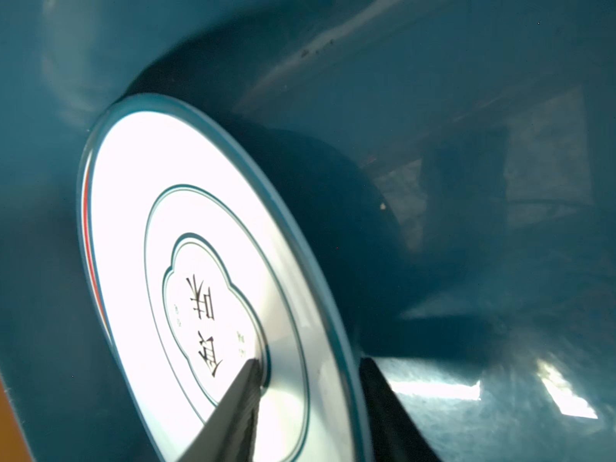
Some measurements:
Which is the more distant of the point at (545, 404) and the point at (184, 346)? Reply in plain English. I think the point at (184, 346).
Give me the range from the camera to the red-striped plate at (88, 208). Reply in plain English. Estimated at 6.3 in.
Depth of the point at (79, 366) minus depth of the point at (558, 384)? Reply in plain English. The point at (79, 366) is farther by 4.0 in.
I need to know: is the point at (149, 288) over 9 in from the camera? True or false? False
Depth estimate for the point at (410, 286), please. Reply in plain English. 3.5 in.
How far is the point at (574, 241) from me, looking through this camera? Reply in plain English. It's 2.6 in away.
